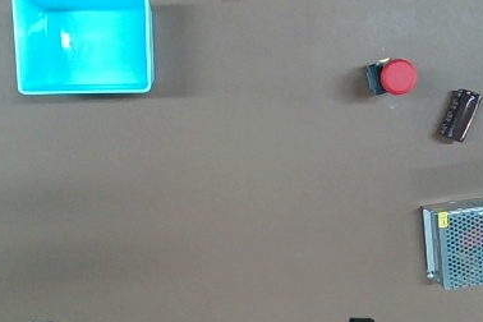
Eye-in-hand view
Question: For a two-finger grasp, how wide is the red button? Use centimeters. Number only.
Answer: 3.9

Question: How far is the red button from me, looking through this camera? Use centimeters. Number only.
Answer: 53.1

